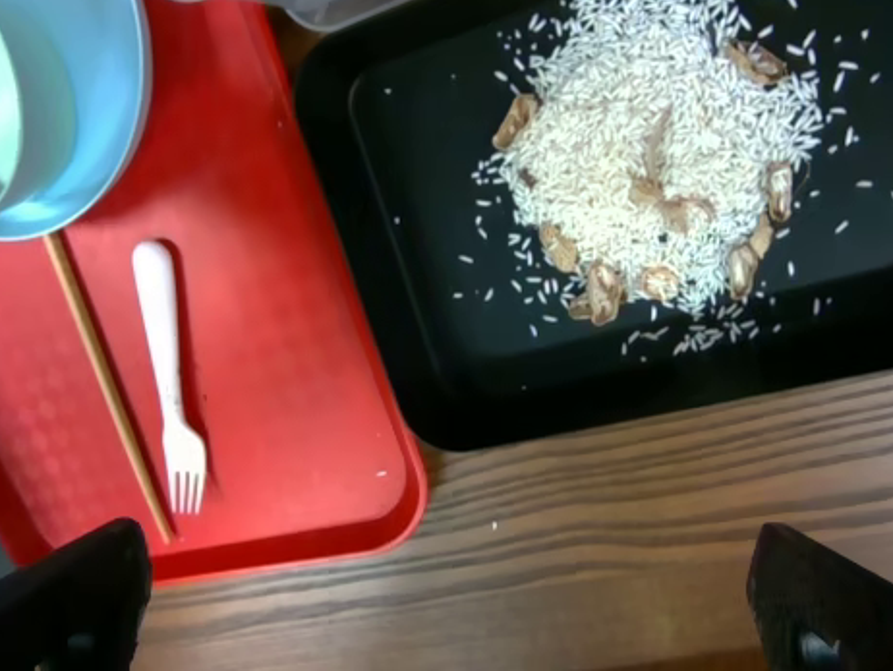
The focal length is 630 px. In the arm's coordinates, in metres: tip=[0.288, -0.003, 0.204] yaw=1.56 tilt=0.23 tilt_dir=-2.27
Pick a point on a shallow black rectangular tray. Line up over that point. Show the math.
Shallow black rectangular tray: pixel (401, 93)
Going straight down, the gripper lands at: (529, 271)
Offset right in the image: about -0.060 m
Offset up in the image: about 0.079 m
Image right, in the arm's axes = (cos(yaw), sin(yaw)) = (cos(1.56), sin(1.56)) = (0.011, 1.000)
Image up, in the arm's axes = (-sin(yaw), cos(yaw)) = (-1.000, 0.011)
Move = offset right * image right + offset up * image up = -0.060 * (0.011, 1.000) + 0.079 * (-1.000, 0.011) = (-0.080, -0.059) m
New position = tip + move = (0.288, -0.003) + (-0.080, -0.059) = (0.208, -0.062) m
Distance to move = sqrt((-0.080)^2 + (-0.059)^2) = 0.099 m
Already lined up (within 0.02 m)? 0.099 >= 0.02, so no
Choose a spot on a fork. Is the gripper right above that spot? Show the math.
Fork: pixel (151, 256)
Going straight down, the gripper lands at: (529, 271)
Offset right in the image: about -0.195 m
Offset up in the image: about 0.001 m
Image right, in the arm's axes = (cos(yaw), sin(yaw)) = (cos(1.56), sin(1.56)) = (0.011, 1.000)
Image up, in the arm's axes = (-sin(yaw), cos(yaw)) = (-1.000, 0.011)
Move = offset right * image right + offset up * image up = -0.195 * (0.011, 1.000) + 0.001 * (-1.000, 0.011) = (-0.003, -0.195) m
New position = tip + move = (0.288, -0.003) + (-0.003, -0.195) = (0.285, -0.198) m
Distance to move = sqrt((-0.003)^2 + (-0.195)^2) = 0.195 m
Lined up (within 0.02 m)? 0.195 >= 0.02, so no
